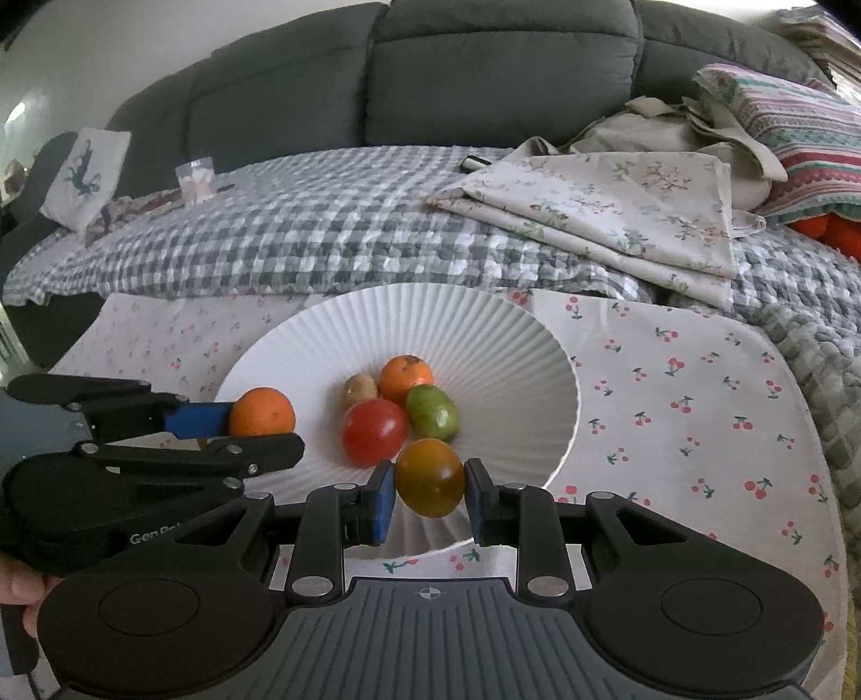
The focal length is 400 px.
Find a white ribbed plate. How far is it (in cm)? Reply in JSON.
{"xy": [509, 380], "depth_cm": 23.8}
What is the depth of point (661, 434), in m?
0.21
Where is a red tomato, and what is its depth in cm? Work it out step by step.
Location: (375, 428)
Edges: (341, 432), (407, 432)
Size in pixels = 407 − 341 = 66 px
Physical size ≈ 3.6 cm
Depth = focal length × physical size ÷ size in pixels = 400 × 3.6 ÷ 66 = 21.8 cm
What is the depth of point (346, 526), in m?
0.09
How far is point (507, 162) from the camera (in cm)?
47.6
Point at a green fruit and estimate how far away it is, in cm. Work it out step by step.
Location: (431, 412)
Edges: (410, 420), (454, 405)
Size in pixels = √((454 − 410)² + (420 − 405)²) = 46 px
Physical size ≈ 2.6 cm
Depth = focal length × physical size ÷ size in pixels = 400 × 2.6 ÷ 46 = 22.6 cm
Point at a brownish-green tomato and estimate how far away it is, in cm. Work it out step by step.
Location: (429, 470)
Edges: (429, 438), (429, 517)
Size in pixels = 517 − 438 = 79 px
Physical size ≈ 2.7 cm
Depth = focal length × physical size ÷ size in pixels = 400 × 2.7 ÷ 79 = 13.7 cm
